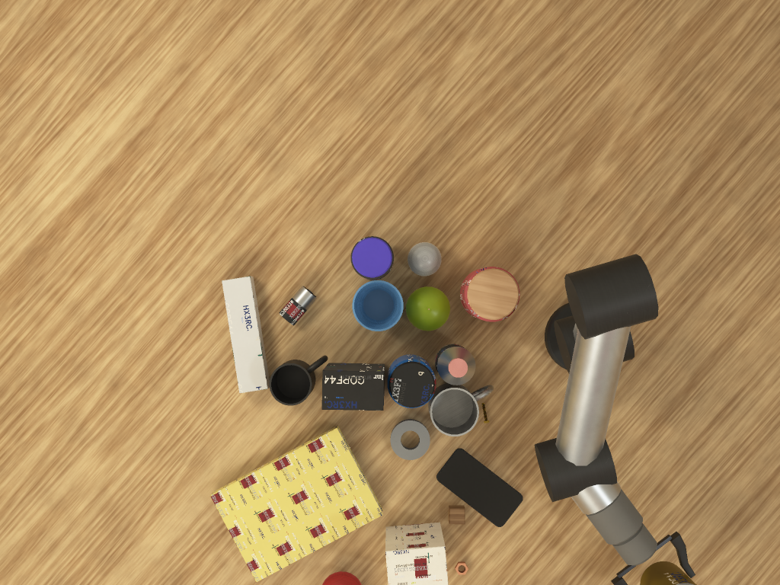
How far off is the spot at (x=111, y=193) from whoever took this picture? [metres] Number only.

1.79

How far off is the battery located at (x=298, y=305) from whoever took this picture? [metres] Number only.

1.76

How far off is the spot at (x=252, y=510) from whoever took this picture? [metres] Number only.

1.76

